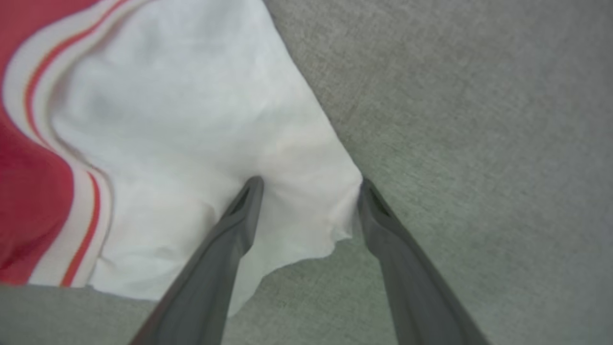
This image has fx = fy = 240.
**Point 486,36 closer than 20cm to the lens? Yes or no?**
yes

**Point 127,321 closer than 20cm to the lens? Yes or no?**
yes

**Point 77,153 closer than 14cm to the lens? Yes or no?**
yes

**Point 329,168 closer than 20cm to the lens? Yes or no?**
yes

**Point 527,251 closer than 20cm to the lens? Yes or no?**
yes

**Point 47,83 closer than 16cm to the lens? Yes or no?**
yes

